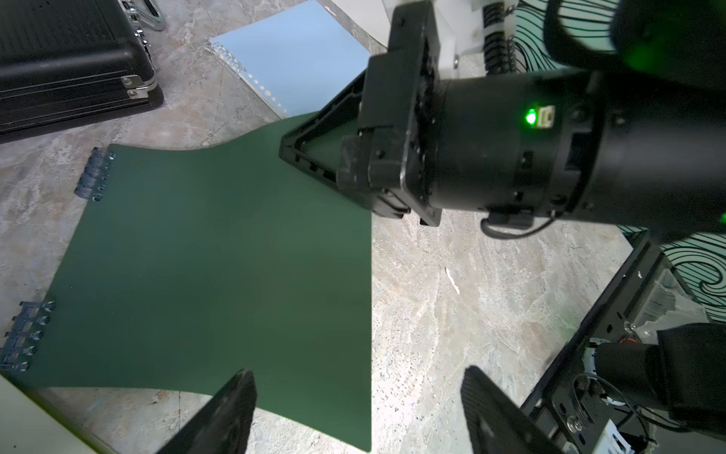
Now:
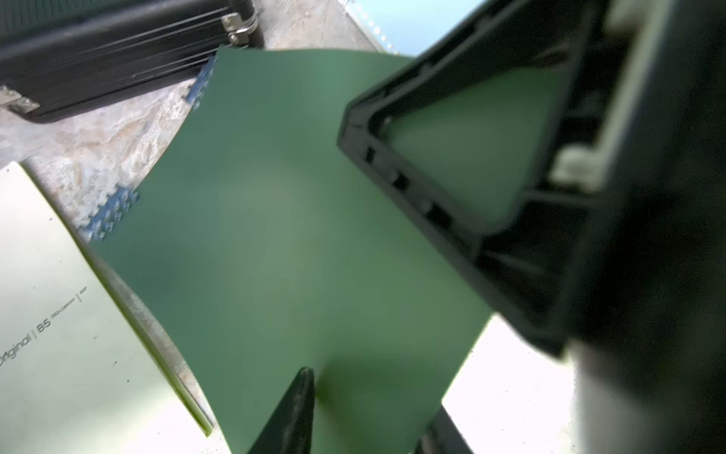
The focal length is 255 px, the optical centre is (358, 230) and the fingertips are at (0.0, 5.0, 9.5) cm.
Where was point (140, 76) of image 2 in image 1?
[18, 124]
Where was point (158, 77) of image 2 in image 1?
[40, 125]
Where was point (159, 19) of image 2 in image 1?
[51, 75]
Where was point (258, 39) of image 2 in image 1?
[157, 95]
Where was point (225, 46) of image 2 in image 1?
[122, 100]
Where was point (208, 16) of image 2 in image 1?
[106, 75]
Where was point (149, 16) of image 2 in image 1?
[40, 72]
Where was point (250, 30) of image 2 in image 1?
[150, 88]
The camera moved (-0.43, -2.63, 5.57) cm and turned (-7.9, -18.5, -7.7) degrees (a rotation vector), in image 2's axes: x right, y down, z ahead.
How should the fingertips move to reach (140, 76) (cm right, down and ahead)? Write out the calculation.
In image 1: (18, 124)
Lens distortion: small
Without the rotation = (18, 124) rotated by (7.9, 18.5, 7.7) degrees = (182, 86)
Disparity in x = 182 - 140 = 42 px
Pixels from centre = 182 - 358 = -176 px
Depth = (focal length * move right - pixels from centre * move ahead) / disparity = (255 * (-0.43) - (-176) * 5.57) / 42 = (-109.65 - (-980.32)) / 42 = 870.67 / 42 = 20.7 cm
Right of the camera ≈ -17.8 cm
Down from the camera ≈ -11.8 cm
Offset = (right, down, depth) - fingertips = (-17.8, -11.8, 20.7) - (0.0, 5.0, 9.5) = (-17.8, -16.8, 11.2) cm
Would the fingertips close on that exact spot? no
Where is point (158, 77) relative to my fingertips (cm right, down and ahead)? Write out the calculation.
In image 1: (40, 125)
Lens distortion: small
Without the rotation = (40, 125) rotated by (7.9, 18.5, 7.7) degrees = (195, 86)
Disparity in x = 195 - 158 = 37 px
Pixels from centre = 195 - 358 = -163 px
Depth = (focal length * move right - pixels from centre * move ahead) / disparity = (255 * (-0.43) - (-163) * 5.57) / 37 = (-109.65 - (-907.91)) / 37 = 798.26 / 37 = 21.6 cm
Right of the camera ≈ -17.0 cm
Down from the camera ≈ -12.2 cm
Offset = (right, down, depth) - fingertips = (-17.0, -12.2, 21.6) - (0.0, 5.0, 9.5) = (-17.0, -17.2, 12.1) cm
Would the fingertips close on that exact spot? no
